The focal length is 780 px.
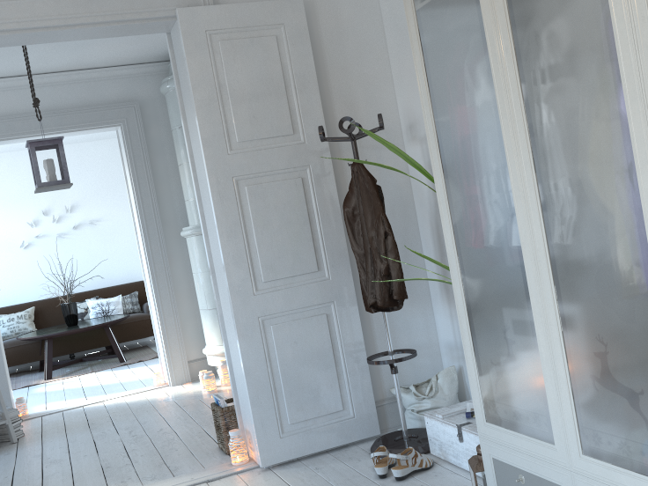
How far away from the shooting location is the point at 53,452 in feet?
16.9

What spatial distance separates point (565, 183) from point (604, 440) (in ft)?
4.37

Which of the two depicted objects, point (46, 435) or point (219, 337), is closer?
point (46, 435)

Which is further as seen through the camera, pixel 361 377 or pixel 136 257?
pixel 136 257

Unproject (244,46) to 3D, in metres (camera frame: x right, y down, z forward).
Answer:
(-0.40, -0.99, 3.96)

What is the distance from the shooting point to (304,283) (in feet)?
13.2

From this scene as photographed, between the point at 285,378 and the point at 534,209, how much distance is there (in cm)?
217

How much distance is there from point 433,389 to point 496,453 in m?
1.58

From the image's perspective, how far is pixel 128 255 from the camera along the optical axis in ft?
34.9

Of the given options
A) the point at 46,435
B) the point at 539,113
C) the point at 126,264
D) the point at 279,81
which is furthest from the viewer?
the point at 126,264

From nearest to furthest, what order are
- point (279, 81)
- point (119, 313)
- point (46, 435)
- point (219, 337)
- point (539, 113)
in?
point (279, 81)
point (539, 113)
point (46, 435)
point (219, 337)
point (119, 313)

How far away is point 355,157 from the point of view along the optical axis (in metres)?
3.87

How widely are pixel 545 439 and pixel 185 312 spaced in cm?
350

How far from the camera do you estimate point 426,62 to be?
560 centimetres

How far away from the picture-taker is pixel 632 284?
369 cm

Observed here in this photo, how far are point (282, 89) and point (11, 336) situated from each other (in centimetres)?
698

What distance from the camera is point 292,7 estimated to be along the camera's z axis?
4.05m

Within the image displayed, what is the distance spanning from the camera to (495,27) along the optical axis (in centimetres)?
211

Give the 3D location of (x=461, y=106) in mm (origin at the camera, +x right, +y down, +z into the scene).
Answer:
(876, -865, 4999)

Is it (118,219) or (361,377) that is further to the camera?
(118,219)

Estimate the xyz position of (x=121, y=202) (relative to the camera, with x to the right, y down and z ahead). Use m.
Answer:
(-2.76, -0.55, 10.63)

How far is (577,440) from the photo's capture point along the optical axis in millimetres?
2091

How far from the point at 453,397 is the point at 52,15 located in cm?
275
